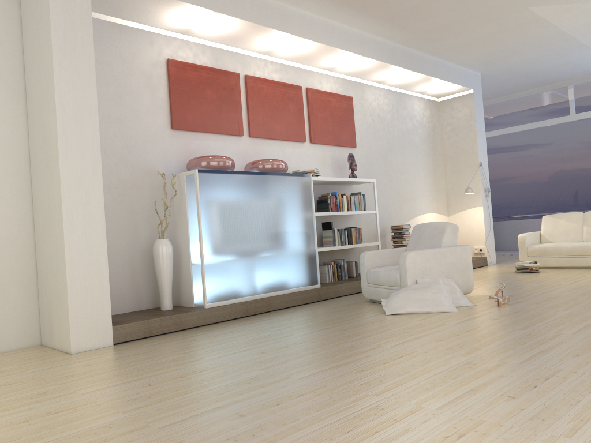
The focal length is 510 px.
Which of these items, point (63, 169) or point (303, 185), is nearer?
point (63, 169)

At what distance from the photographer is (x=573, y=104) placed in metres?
10.5

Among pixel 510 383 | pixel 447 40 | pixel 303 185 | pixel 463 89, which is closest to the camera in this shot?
pixel 510 383

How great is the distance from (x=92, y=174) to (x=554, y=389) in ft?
12.2

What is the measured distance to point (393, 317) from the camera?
4739 millimetres

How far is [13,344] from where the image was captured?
450cm

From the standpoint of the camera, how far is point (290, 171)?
6970mm

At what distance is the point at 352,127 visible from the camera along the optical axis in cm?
791

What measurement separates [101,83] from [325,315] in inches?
128

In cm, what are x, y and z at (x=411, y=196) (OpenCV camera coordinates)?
(203, -44, 898)

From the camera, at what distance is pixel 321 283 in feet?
22.1

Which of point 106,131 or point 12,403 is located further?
point 106,131

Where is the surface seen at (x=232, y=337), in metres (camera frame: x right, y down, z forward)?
(-0.53, 0.99, 4.37)

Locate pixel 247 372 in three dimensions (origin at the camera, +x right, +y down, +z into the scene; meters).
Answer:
(-0.30, 0.94, 3.19)

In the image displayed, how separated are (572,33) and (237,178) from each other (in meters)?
5.92

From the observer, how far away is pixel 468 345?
136 inches

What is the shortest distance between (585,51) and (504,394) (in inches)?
328

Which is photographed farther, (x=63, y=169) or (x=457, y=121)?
(x=457, y=121)

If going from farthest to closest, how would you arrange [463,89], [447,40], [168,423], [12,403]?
[463,89] → [447,40] → [12,403] → [168,423]

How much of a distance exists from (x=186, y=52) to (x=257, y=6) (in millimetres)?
973

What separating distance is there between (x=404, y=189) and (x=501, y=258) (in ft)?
11.0

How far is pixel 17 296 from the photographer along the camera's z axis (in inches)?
179

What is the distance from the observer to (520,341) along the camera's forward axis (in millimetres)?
3461
